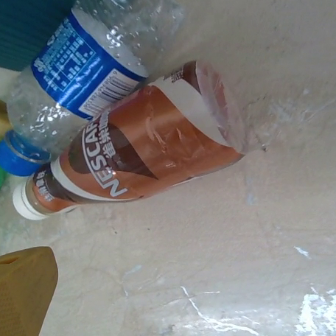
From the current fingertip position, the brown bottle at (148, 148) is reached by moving 2.5 centimeters to the left, 1.4 centimeters up and 5.7 centimeters forward.
